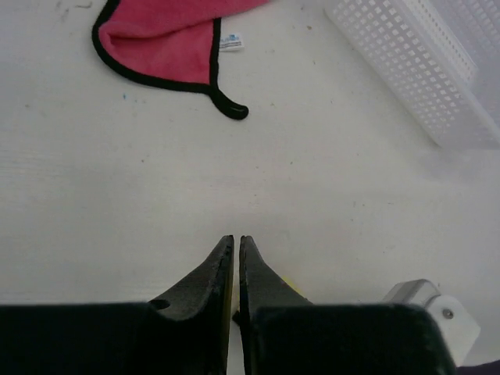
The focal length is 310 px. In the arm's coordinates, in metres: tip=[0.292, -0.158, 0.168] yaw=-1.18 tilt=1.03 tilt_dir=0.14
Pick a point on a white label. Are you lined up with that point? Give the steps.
White label: pixel (231, 42)
Spot straight below the gripper: (181, 236)
Gap right in the picture ≈ 0.047 m
Gap up in the picture ≈ 0.213 m
Picture right, in the arm's axes = (cos(yaw), sin(yaw)) = (cos(-1.18), sin(-1.18)) = (0.381, -0.925)
Picture up, in the arm's axes = (-sin(yaw), cos(yaw)) = (0.925, 0.381)
Move = gap right × picture right + gap up × picture up = 0.047 × (0.381, -0.925) + 0.213 × (0.925, 0.381) = (0.215, 0.038) m
Target = tip + move = (0.292, -0.158) + (0.215, 0.038) = (0.507, -0.120) m
Distance to move = √(0.215² + 0.038²) = 0.218 m
Lined up (within 0.02 m)? 0.218 ≥ 0.02, so no
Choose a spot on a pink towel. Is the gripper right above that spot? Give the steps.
Pink towel: pixel (160, 43)
Spot straight below the gripper: (181, 236)
Gap right in the picture ≈ -0.029 m
Gap up in the picture ≈ 0.189 m
Picture right, in the arm's axes = (cos(yaw), sin(yaw)) = (cos(-1.18), sin(-1.18)) = (0.381, -0.925)
Picture up, in the arm's axes = (-sin(yaw), cos(yaw)) = (0.925, 0.381)
Move = gap right × picture right + gap up × picture up = -0.029 × (0.381, -0.925) + 0.189 × (0.925, 0.381) = (0.164, 0.099) m
Target = tip + move = (0.292, -0.158) + (0.164, 0.099) = (0.456, -0.059) m
Distance to move = √(0.164² + 0.099²) = 0.192 m
Lined up (within 0.02 m)? 0.192 ≥ 0.02, so no
